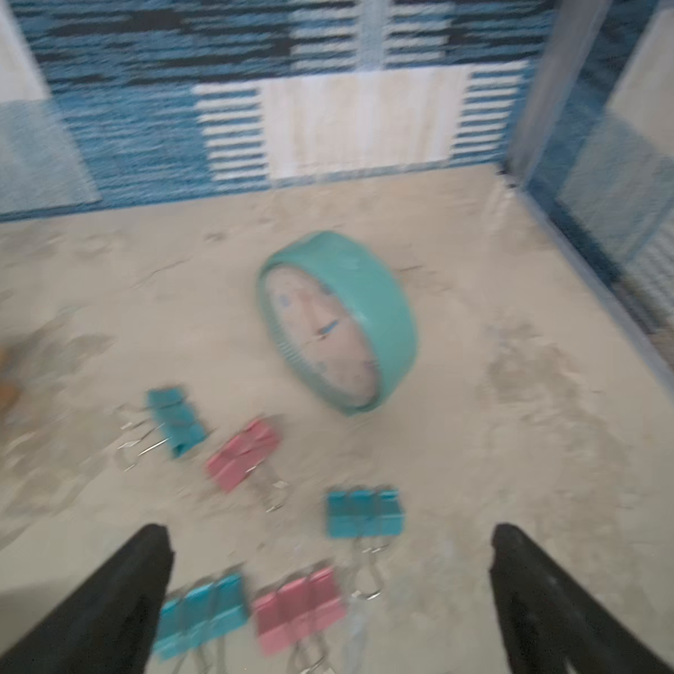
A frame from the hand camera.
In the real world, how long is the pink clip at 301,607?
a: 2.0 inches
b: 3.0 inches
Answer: a: 2.0 inches
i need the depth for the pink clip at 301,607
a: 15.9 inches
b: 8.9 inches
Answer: b: 8.9 inches
